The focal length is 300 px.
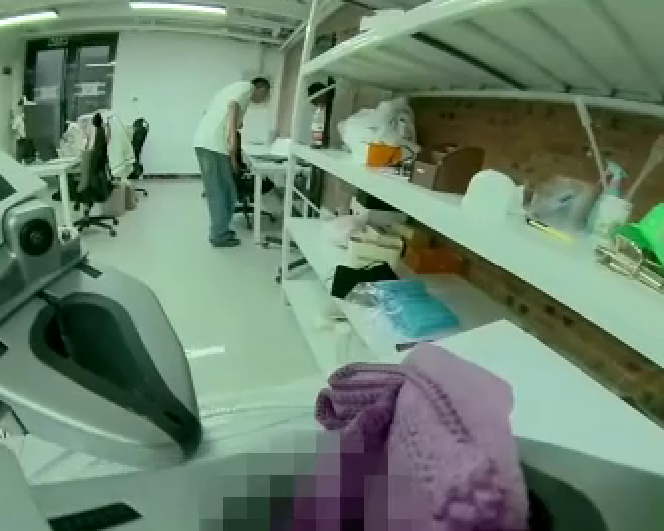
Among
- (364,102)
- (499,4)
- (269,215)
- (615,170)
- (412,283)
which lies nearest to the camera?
(499,4)

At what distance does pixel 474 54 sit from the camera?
2.424ft

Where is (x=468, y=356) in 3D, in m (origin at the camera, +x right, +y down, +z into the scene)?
(0.096, 0.067, 0.195)

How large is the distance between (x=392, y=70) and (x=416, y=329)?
105.4 centimetres

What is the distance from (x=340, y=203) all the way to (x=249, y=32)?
4.087 meters

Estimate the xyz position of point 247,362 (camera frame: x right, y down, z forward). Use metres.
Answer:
(-0.441, 0.485, 1.517)

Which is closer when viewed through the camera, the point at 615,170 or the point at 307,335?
the point at 615,170

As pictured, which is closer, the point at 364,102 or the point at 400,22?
the point at 400,22

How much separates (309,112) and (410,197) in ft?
4.332

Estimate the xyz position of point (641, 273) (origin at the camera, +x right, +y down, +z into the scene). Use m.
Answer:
(0.391, 0.007, 0.256)

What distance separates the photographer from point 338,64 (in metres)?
1.159

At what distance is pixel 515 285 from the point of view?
1063 mm

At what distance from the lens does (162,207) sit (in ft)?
12.568

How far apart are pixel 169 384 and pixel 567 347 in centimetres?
117.8

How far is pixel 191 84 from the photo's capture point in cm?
478.7

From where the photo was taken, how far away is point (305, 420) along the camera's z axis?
0.484 feet

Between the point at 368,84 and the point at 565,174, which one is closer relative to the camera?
the point at 565,174

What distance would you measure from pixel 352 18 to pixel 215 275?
2.570 metres

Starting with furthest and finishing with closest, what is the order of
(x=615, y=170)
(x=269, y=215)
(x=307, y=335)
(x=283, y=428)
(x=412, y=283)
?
1. (x=269, y=215)
2. (x=307, y=335)
3. (x=412, y=283)
4. (x=615, y=170)
5. (x=283, y=428)

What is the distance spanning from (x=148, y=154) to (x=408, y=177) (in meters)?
5.620

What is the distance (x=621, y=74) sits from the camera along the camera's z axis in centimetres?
44.9

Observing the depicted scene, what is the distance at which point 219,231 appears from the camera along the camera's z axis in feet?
9.164

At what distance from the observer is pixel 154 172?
5.061 m
